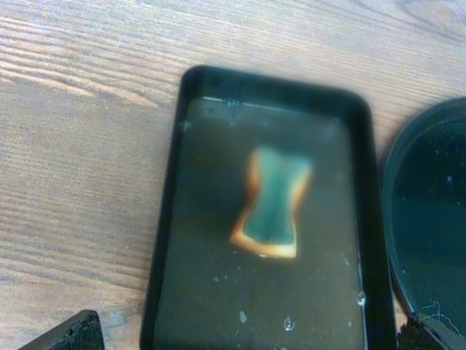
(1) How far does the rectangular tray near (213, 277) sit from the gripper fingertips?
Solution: 22.7 cm
